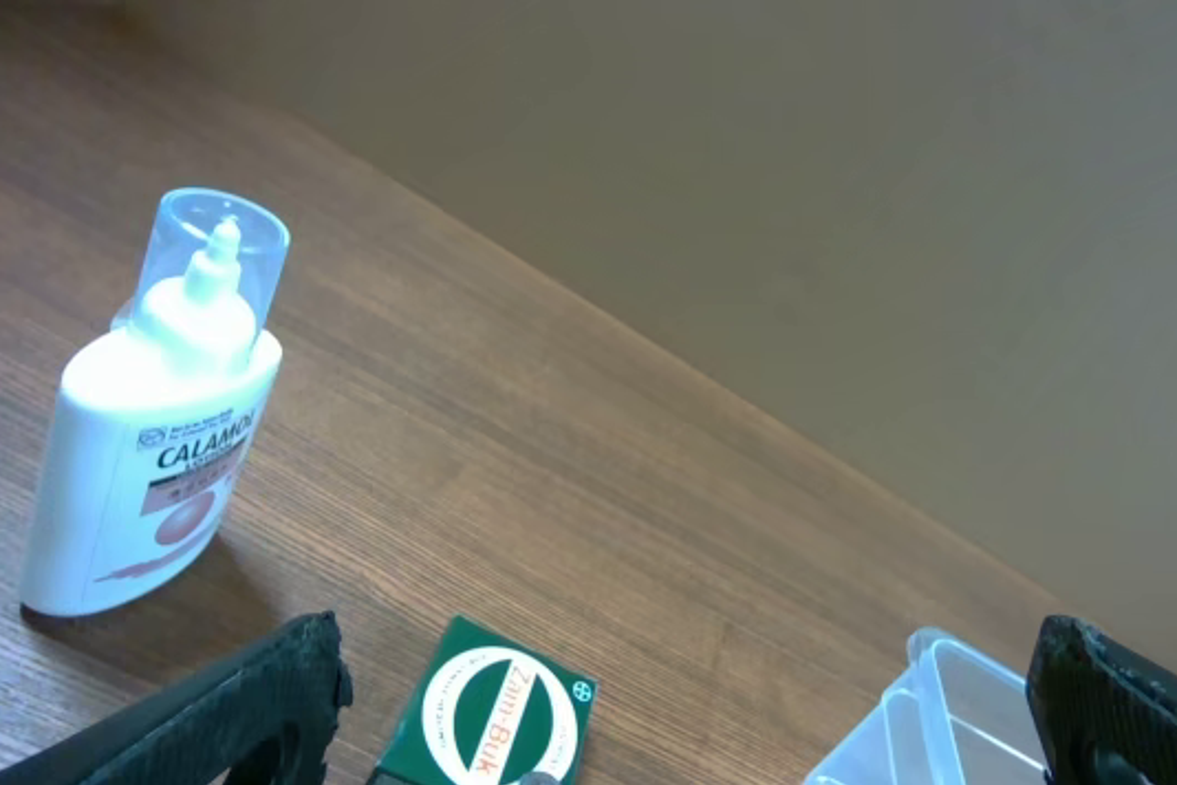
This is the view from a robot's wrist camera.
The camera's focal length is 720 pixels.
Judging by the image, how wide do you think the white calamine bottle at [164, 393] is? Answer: 0.055 m
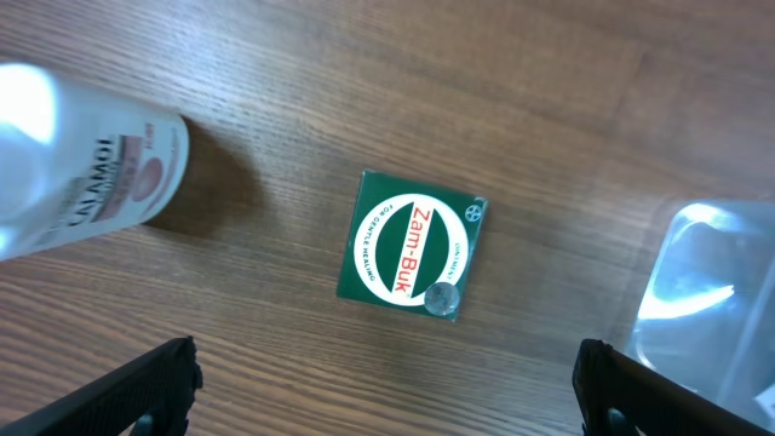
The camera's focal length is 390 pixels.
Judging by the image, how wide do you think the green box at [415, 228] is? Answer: 0.060 m
